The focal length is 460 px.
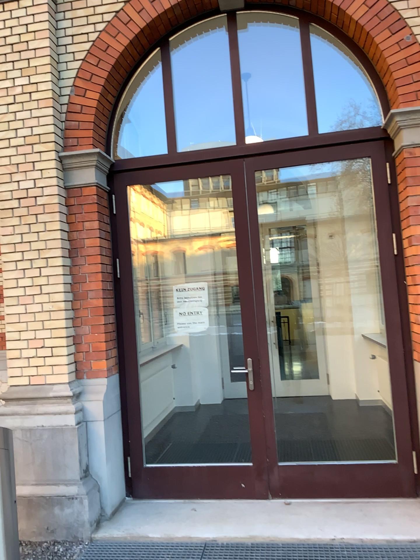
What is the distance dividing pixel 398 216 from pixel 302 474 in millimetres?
2114

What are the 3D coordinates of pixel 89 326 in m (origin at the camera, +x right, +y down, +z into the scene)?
(-0.95, 0.41, 3.69)

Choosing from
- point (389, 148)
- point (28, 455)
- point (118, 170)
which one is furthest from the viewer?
point (118, 170)

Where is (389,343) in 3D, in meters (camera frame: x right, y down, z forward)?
(1.37, 0.53, 3.51)

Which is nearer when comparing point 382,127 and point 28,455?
point 28,455

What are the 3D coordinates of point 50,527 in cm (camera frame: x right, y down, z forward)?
(-112, 179, 327)

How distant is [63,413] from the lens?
3.50m

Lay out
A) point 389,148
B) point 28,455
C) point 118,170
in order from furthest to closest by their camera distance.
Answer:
point 118,170 > point 389,148 > point 28,455

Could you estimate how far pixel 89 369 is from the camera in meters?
3.67

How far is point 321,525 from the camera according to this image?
10.5 ft

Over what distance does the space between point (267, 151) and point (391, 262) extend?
1.31 meters

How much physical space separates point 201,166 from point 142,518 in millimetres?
2793

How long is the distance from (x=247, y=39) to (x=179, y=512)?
4160 millimetres

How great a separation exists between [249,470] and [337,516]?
0.72 meters

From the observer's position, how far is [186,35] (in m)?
4.05

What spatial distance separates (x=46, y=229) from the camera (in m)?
3.64

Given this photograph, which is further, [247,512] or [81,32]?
[81,32]

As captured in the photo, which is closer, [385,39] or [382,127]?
[385,39]

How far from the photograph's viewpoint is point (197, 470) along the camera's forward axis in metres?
3.74

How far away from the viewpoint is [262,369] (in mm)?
3703

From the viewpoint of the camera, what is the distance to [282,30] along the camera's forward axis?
4.18 m

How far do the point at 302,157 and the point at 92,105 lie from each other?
1.76 metres

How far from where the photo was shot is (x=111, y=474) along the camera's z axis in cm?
366
